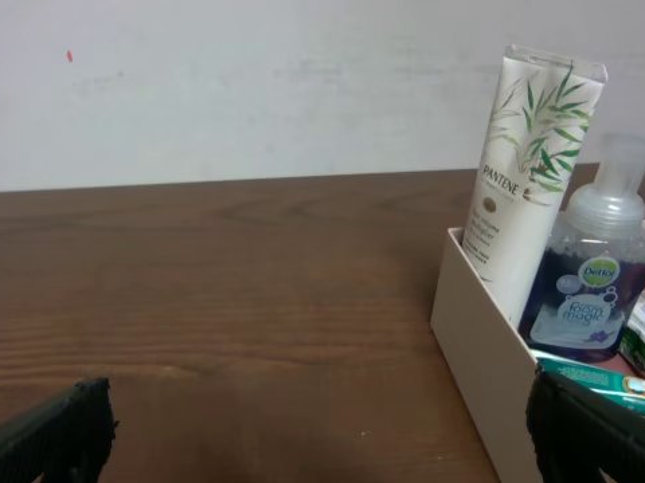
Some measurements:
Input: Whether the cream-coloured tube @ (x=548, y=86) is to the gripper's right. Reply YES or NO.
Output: YES.
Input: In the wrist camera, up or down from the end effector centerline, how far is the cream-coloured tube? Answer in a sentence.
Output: The cream-coloured tube is 2 inches up.
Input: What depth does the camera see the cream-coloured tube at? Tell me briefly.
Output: 9 inches from the camera.
